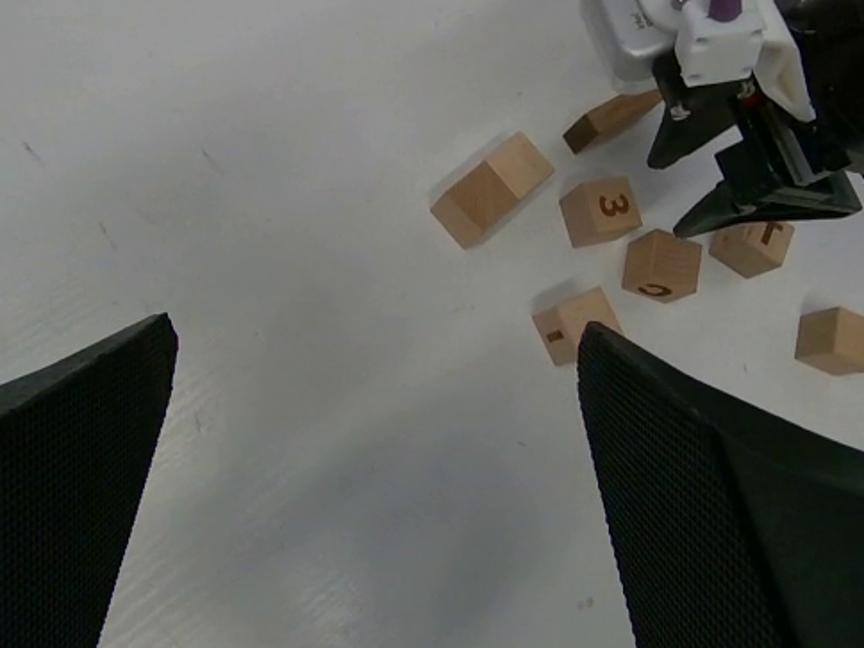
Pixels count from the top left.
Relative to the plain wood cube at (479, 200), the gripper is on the left.
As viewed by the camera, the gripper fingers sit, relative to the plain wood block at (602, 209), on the left.
